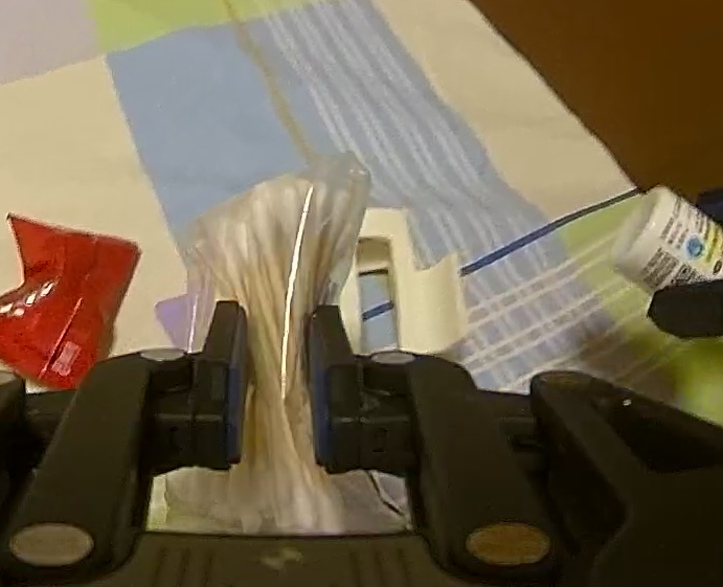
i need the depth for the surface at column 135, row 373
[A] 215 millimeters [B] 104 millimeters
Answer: B
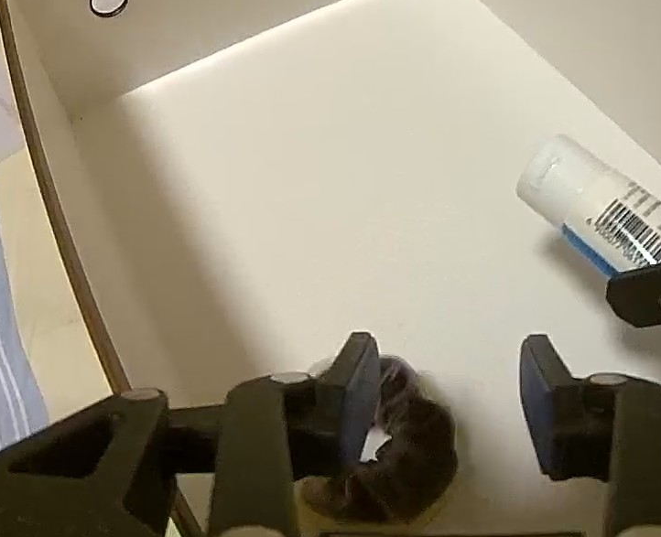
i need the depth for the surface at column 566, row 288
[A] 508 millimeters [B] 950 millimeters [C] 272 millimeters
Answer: C
